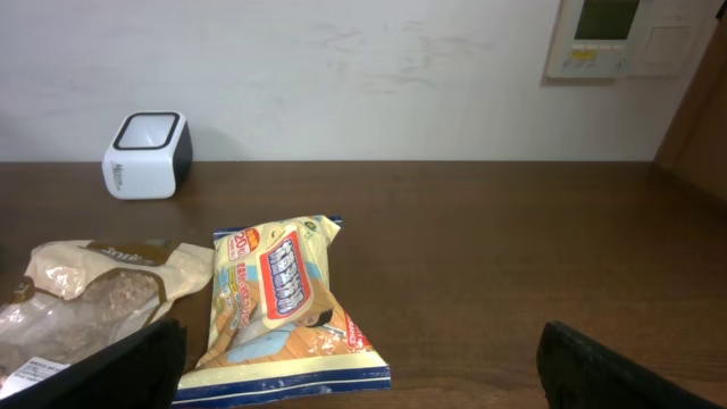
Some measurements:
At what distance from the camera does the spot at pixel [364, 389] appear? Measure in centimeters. Approximately 23.2 cm
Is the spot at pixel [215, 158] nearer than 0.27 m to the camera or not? No
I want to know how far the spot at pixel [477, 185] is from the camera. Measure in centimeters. Approximately 57.0 cm
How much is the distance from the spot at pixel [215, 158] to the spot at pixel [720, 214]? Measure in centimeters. Approximately 76.8 cm
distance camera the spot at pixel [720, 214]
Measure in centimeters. Approximately 51.0 cm
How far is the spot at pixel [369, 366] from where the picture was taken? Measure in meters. Approximately 0.233 m
